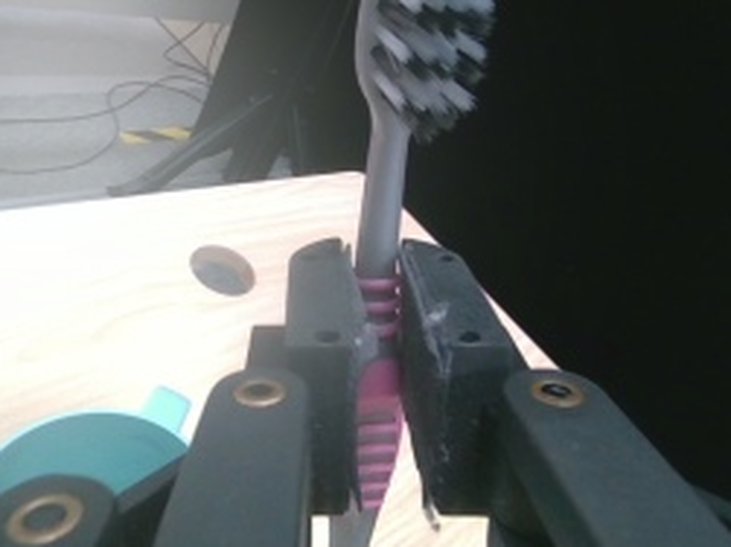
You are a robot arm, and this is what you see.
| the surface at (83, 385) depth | 33 centimetres |
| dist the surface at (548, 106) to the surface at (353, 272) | 117 centimetres |
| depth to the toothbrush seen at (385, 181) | 10 centimetres |
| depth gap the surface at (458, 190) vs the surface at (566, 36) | 19 centimetres |
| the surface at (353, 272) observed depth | 10 centimetres |
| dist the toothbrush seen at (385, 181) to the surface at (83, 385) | 29 centimetres |
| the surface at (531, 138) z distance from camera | 120 centimetres |
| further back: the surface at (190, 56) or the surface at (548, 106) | the surface at (190, 56) |
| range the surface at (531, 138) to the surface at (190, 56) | 136 centimetres |
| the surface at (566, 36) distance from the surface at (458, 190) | 35 centimetres |
